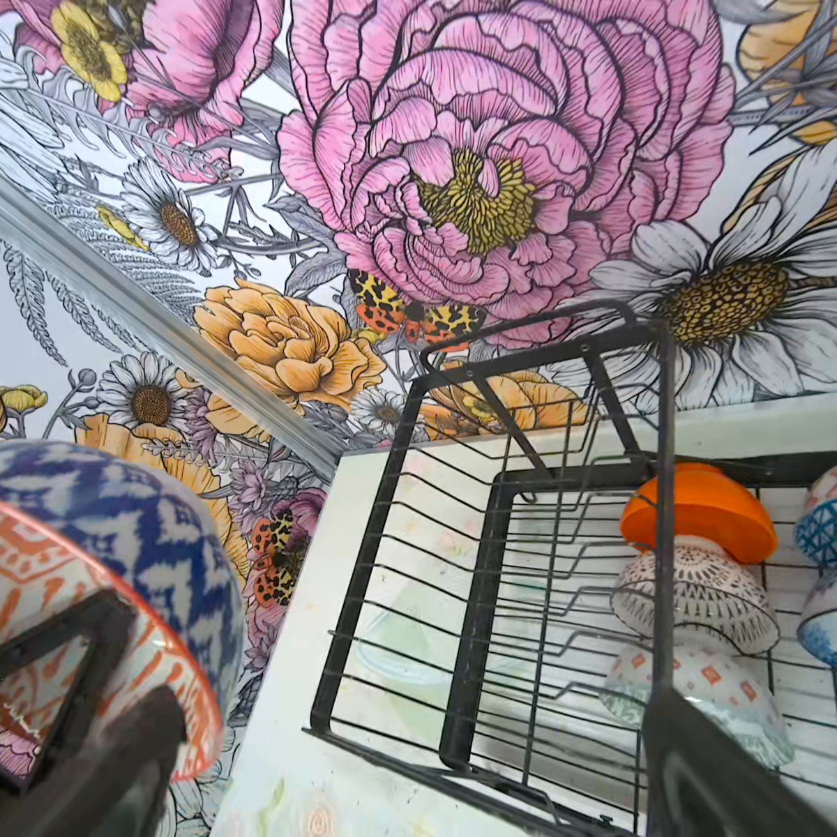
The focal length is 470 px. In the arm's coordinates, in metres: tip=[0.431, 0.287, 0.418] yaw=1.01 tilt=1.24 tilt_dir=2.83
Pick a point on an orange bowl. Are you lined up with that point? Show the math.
Orange bowl: at (717, 513)
Going straight down, the gripper lands at: (716, 815)
Gap right in the picture ≈ 0.079 m
Gap up in the picture ≈ 0.166 m
Picture right, in the arm's axes = (cos(yaw), sin(yaw)) = (cos(1.01), sin(1.01)) = (0.532, 0.847)
Picture up, in the arm's axes = (-sin(yaw), cos(yaw)) = (-0.847, 0.532)
Move = gap right * picture right + gap up * picture up = 0.079 * (0.532, 0.847) + 0.166 * (-0.847, 0.532) = (-0.099, 0.155) m
Goal = tip + move = (0.431, 0.287) + (-0.099, 0.155) = (0.332, 0.442) m
Length of the move = sqrt((-0.099)^2 + 0.155^2) = 0.184 m
Lined up (within 0.02 m)? 0.184 >= 0.02, so no
